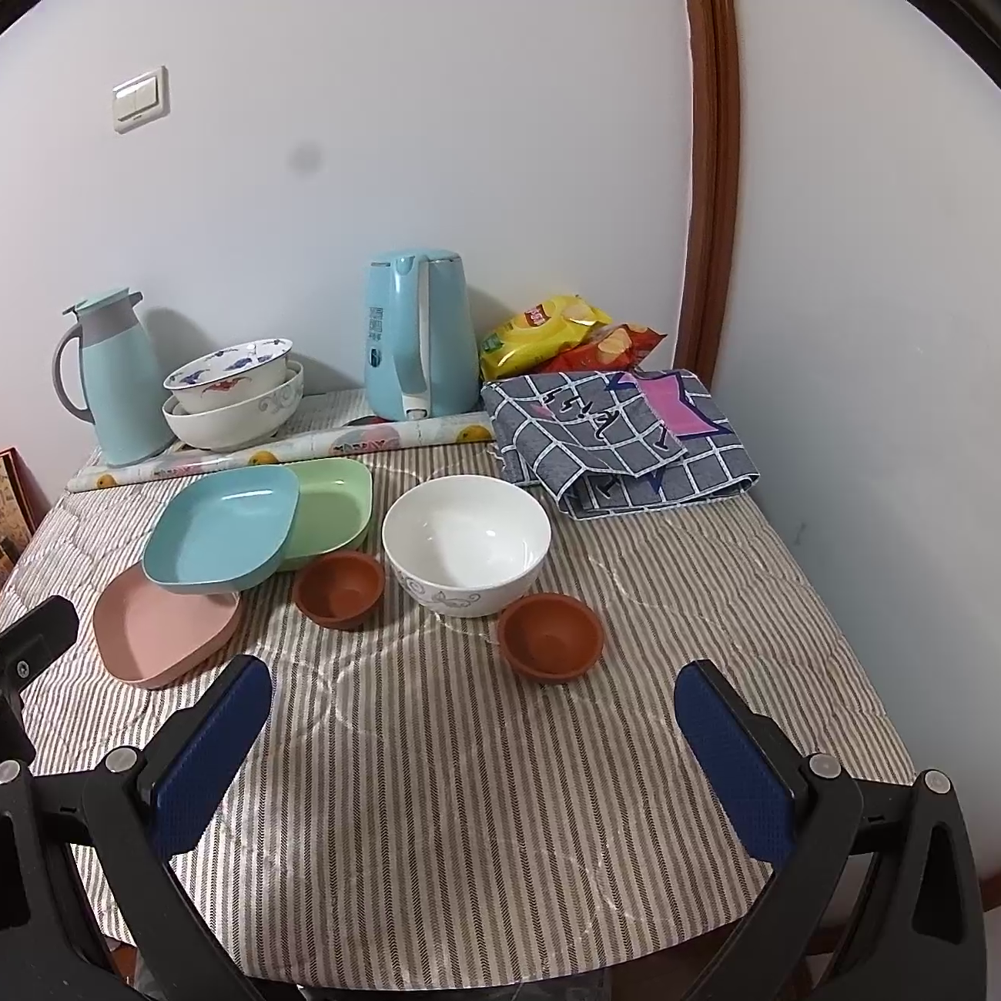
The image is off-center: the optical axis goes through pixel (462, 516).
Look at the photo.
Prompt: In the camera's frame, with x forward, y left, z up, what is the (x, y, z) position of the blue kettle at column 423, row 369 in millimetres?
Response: [503, 56, 171]

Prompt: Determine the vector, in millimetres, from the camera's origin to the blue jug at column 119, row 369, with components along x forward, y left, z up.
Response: [467, 464, 202]

